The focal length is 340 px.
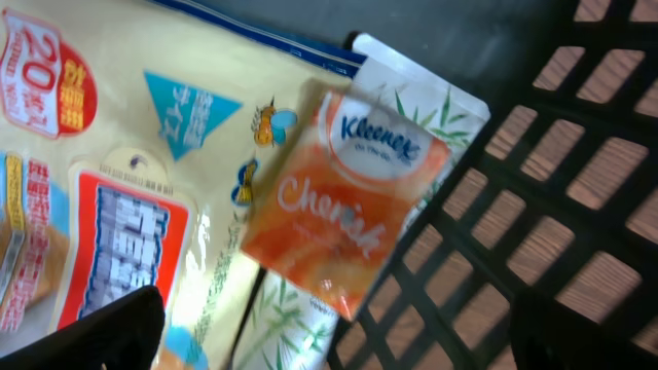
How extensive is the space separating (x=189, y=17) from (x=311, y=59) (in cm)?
4.5

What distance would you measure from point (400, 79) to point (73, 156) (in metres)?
0.131

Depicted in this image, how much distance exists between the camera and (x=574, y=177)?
0.127 m

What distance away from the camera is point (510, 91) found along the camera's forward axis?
161mm

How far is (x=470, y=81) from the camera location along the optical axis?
0.164 metres

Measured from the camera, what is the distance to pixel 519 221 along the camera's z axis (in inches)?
5.46

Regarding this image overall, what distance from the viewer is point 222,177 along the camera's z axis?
127 millimetres

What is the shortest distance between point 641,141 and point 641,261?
0.135 ft

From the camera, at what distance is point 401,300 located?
0.175 meters

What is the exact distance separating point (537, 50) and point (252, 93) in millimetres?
133

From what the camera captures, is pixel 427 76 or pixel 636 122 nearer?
pixel 636 122

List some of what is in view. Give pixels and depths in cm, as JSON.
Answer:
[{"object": "orange Kleenex packet", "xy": [350, 206], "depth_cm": 12.0}, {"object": "yellow bag", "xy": [123, 206], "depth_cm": 12.6}]

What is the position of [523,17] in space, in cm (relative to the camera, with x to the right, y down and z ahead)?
(9.0, -7.8, 15.4)

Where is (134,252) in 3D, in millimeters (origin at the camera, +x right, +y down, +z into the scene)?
(-79, 27, 134)

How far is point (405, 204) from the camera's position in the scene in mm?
117

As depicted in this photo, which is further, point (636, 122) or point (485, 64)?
point (485, 64)

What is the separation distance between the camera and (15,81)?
0.109m
